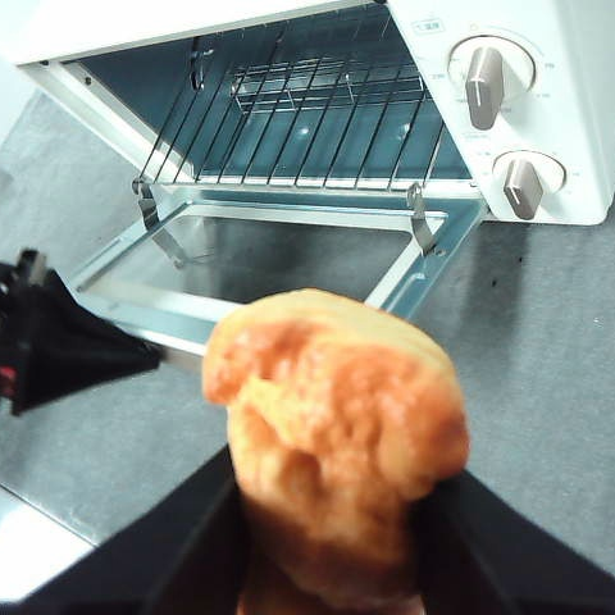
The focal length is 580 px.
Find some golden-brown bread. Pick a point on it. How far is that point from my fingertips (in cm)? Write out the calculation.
Where the fingertips would meet: pixel (331, 444), depth: about 12.3 cm
Golden-brown bread: pixel (336, 429), depth: about 8.5 cm
Forward = object depth - fingertip depth = 8.5 - 12.3 = -3.8 cm
Right of the fingertips: about 0.0 cm
Down from the fingertips: about -1.1 cm
Straight-line distance = sqrt(forward^2 + right^2 + down^2) = sqrt((-3.8)^2 + 0.0^2 + (-1.1)^2) = 4.0 cm
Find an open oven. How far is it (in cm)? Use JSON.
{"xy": [573, 77], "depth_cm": 23.8}
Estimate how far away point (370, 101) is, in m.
0.46
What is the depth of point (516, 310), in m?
0.36
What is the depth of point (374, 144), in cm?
44.4
